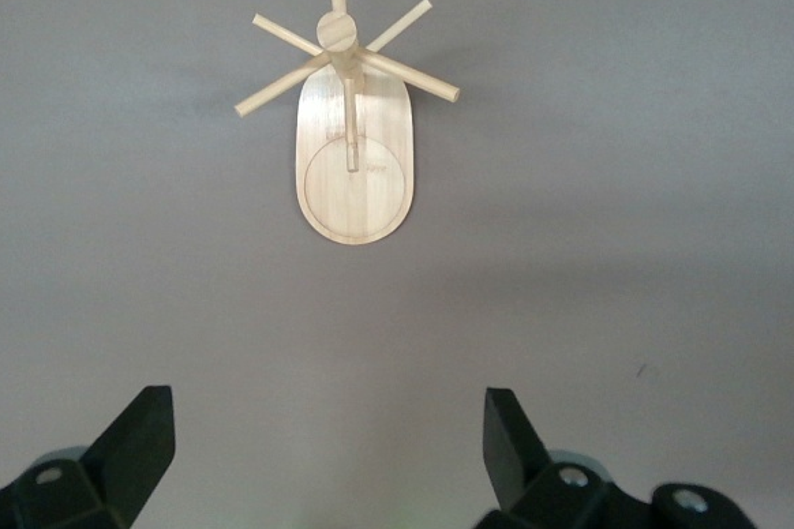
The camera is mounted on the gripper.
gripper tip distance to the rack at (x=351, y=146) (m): 0.426
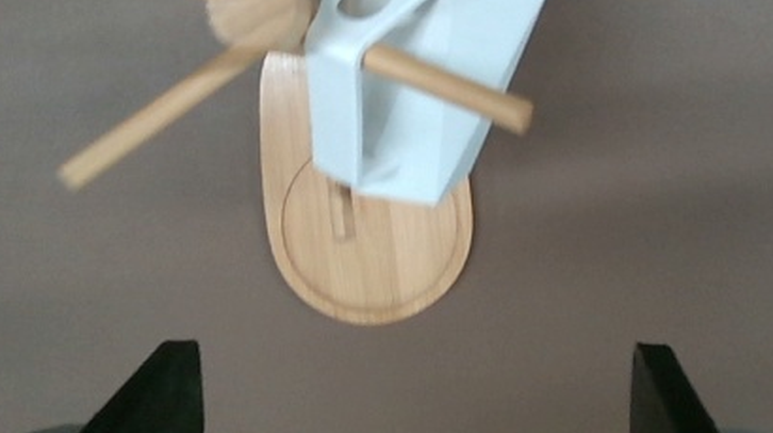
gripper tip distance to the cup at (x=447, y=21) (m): 0.119
